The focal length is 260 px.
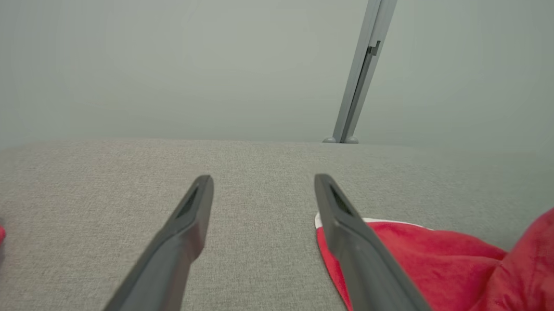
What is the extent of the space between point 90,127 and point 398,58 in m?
0.81

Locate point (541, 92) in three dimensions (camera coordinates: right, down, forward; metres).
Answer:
(0.810, -0.193, 0.766)

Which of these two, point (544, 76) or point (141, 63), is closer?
point (141, 63)

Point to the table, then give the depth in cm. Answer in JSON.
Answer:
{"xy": [423, 191], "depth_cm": 32.1}

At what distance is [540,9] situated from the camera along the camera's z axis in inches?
25.04

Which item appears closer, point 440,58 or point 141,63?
point 141,63

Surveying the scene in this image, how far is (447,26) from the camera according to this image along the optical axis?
2.087 feet

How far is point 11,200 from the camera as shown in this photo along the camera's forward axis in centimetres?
23.5

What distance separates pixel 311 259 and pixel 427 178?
0.23 metres

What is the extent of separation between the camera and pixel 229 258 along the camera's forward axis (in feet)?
0.67

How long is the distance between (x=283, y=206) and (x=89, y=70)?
581mm

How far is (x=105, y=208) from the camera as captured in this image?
238 millimetres

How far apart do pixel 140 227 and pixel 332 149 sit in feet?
0.96

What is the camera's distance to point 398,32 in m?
0.63

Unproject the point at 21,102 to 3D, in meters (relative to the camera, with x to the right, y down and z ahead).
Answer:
(-0.609, -0.127, 0.572)

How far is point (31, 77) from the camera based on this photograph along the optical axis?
0.55m

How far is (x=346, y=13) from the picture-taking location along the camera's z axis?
1.928ft

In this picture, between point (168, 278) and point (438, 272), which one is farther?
point (438, 272)
